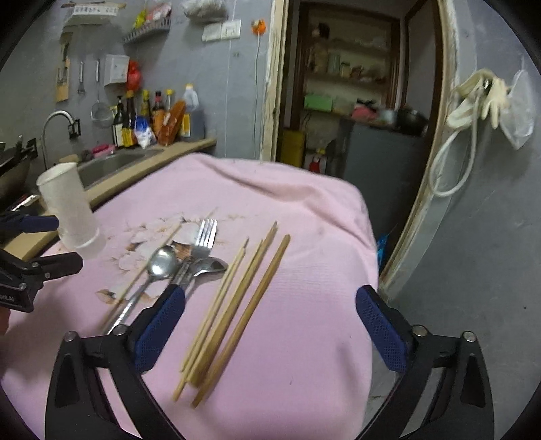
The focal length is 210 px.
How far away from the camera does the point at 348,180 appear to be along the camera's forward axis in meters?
1.12

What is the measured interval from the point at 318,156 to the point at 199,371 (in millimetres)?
1845

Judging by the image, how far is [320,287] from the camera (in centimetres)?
20.9

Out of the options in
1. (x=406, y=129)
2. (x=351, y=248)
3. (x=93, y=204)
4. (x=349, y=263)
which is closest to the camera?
(x=349, y=263)

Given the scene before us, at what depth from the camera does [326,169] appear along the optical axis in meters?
1.71

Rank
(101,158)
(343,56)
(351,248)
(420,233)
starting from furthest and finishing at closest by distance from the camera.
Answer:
1. (343,56)
2. (420,233)
3. (101,158)
4. (351,248)

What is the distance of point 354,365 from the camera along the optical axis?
0.14 metres

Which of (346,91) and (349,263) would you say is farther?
(346,91)

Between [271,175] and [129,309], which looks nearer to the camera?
[129,309]

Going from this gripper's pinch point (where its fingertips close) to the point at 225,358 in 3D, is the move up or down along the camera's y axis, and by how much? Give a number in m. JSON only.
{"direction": "down", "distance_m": 0.071}

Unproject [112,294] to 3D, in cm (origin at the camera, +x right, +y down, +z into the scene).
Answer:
(-17.2, 7.6, 17.3)

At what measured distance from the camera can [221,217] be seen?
1.049 feet

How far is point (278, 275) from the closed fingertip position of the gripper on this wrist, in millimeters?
100

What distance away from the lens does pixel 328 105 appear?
1571 millimetres

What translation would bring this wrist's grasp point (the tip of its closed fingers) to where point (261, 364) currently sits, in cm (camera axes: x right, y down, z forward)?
(-0.6, 7.4, 1.1)

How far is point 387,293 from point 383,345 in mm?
1172

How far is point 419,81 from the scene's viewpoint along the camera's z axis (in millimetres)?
909

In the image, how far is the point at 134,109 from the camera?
25.65 inches

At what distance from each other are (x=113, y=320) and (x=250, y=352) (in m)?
0.14

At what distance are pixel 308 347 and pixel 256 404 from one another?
0.07 m

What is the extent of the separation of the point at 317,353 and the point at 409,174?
1.24 metres

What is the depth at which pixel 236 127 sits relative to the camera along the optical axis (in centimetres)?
78.3

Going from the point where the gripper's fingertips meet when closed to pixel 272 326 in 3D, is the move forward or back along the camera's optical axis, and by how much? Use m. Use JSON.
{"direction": "forward", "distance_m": 0.043}

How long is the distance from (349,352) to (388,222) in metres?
1.29

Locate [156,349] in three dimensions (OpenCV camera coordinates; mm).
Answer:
(-49, 54, 70)

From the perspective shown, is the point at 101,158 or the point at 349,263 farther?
the point at 101,158

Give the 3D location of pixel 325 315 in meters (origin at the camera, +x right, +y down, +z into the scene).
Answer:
(0.054, 0.085, 0.179)
